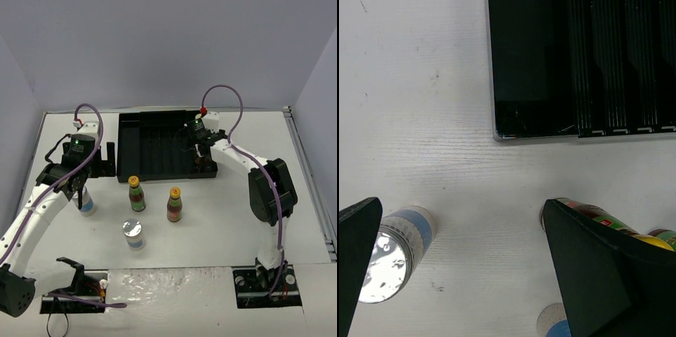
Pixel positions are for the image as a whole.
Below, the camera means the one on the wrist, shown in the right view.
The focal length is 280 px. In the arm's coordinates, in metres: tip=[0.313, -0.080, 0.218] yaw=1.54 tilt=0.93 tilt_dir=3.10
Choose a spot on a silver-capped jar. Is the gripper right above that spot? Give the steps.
Silver-capped jar: at (394, 252)
Where the gripper would land: (465, 193)
Error right in the image ≈ -0.052 m
Error up in the image ≈ -0.041 m
Image right, in the arm's axes = (cos(yaw), sin(yaw)) = (cos(1.54), sin(1.54)) = (0.031, 1.000)
Image up, in the arm's axes = (-sin(yaw), cos(yaw)) = (-1.000, 0.031)
Move = error right · image right + error up · image up = -0.052 · (0.031, 1.000) + (-0.041) · (-1.000, 0.031) = (0.039, -0.053) m
New position = tip + move = (0.313, -0.080) + (0.039, -0.053) = (0.352, -0.133) m
Distance to move = √(0.039² + (-0.053)²) = 0.066 m
Lined up (within 0.02 m)? 0.066 ≥ 0.02, so no
